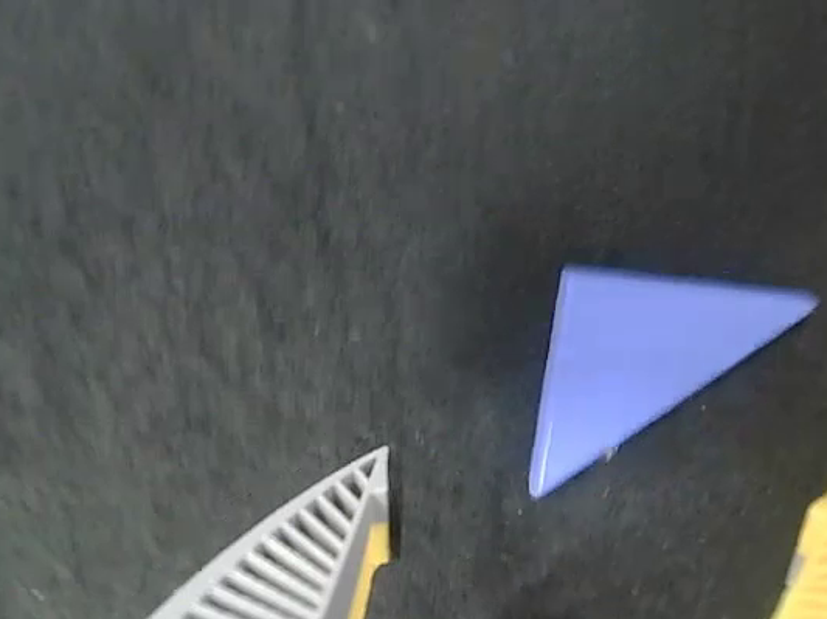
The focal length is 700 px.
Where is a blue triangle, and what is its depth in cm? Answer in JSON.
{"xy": [638, 340], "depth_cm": 13.1}
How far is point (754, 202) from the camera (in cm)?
13.3
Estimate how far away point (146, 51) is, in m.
0.133
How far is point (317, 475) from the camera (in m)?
0.153
